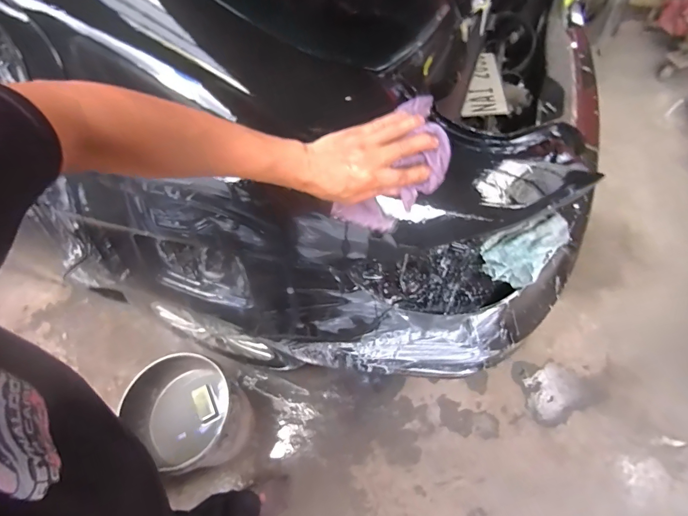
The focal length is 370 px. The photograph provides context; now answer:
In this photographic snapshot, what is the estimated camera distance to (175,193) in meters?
0.583

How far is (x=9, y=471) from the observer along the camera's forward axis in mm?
213

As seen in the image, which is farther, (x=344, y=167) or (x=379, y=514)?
(x=379, y=514)

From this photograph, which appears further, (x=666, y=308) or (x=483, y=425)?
(x=666, y=308)

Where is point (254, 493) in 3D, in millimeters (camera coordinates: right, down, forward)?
(-284, 750, 1188)

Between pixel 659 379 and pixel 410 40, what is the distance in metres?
1.503

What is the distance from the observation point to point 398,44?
1.766 feet

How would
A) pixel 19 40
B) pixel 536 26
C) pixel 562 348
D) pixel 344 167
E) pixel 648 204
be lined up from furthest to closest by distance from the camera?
pixel 648 204, pixel 562 348, pixel 536 26, pixel 19 40, pixel 344 167

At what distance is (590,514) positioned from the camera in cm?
117.9

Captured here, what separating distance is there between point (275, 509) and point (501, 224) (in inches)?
45.34

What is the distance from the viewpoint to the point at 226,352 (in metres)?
1.283

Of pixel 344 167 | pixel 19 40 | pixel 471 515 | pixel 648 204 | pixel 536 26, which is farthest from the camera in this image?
pixel 648 204

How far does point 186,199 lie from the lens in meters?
0.585

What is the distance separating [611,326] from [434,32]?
1.391 meters

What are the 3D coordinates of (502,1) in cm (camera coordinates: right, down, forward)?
(61.0, -98.5, 143.6)

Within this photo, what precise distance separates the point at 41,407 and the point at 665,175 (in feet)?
8.295

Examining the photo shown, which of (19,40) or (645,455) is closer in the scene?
(19,40)

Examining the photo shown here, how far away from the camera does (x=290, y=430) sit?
1291 millimetres

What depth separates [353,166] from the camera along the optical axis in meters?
0.457

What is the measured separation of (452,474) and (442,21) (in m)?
1.248

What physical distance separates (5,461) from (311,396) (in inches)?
46.57

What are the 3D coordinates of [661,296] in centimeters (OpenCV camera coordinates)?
(126.1, 15.1, 148.3)

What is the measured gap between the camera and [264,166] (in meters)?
0.435
